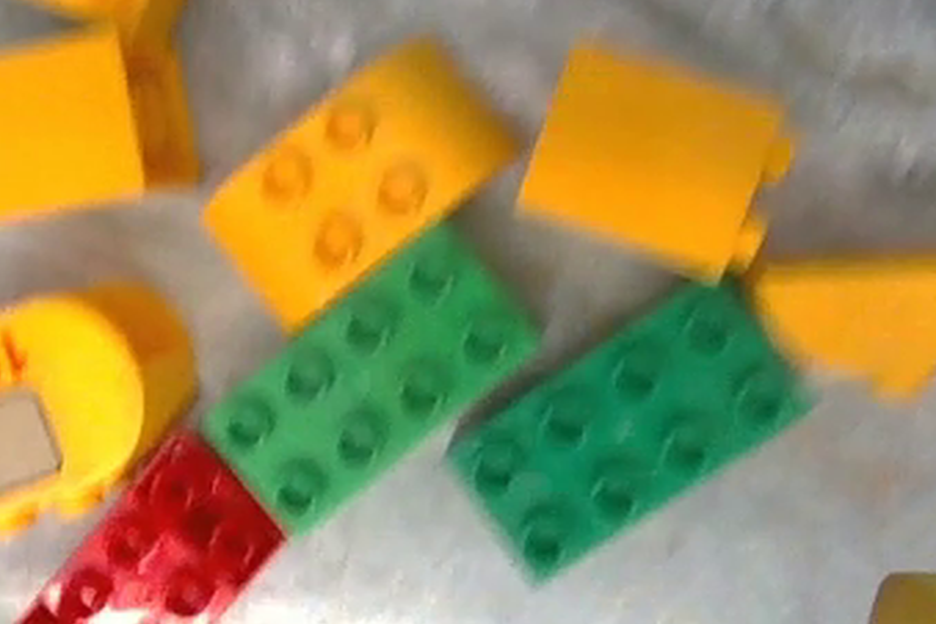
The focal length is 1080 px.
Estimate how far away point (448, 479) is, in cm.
22.9
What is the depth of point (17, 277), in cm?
24.3
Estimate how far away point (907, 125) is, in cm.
21.1
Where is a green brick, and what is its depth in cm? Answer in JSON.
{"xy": [432, 329], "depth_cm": 20.9}
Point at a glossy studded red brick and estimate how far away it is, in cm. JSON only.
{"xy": [186, 537], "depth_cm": 21.8}
